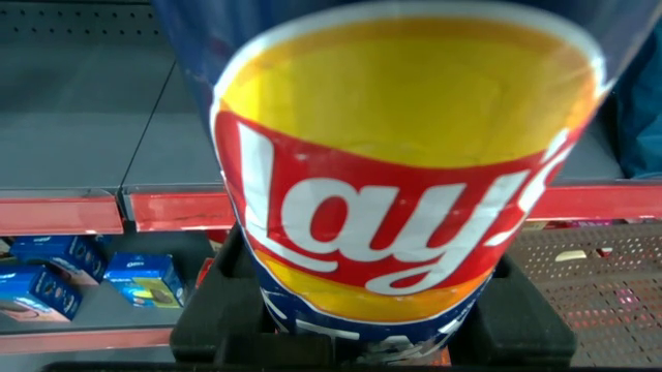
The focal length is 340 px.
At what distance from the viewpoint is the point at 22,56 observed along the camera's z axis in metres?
0.48

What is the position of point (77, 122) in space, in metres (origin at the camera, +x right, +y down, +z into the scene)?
(-0.300, -0.076, 0.397)

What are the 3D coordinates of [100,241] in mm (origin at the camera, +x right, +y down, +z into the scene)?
(-443, 105, 650)

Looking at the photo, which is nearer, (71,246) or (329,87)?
(329,87)

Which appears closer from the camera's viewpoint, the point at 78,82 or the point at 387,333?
the point at 387,333

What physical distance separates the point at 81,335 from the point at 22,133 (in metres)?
0.41

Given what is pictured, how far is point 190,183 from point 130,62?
266 mm

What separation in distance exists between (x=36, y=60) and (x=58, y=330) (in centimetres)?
46.5

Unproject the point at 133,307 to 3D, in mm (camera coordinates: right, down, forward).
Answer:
(-365, 224, 626)

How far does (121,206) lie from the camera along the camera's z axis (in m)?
0.34

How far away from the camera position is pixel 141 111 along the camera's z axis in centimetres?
40.9

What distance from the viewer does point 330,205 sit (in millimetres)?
52

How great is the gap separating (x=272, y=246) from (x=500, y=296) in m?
0.06

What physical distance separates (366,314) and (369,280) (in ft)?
0.04

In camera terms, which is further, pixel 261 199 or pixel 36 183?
pixel 36 183

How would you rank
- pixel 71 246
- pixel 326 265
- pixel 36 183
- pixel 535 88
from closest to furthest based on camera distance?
pixel 535 88, pixel 326 265, pixel 36 183, pixel 71 246

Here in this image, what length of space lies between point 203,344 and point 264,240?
30 mm

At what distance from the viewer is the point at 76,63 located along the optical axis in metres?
0.48

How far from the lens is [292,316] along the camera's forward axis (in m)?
0.07

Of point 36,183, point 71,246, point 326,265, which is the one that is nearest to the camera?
point 326,265

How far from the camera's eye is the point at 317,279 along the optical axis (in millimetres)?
64

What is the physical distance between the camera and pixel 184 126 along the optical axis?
0.39 metres

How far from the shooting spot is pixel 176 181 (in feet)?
1.10
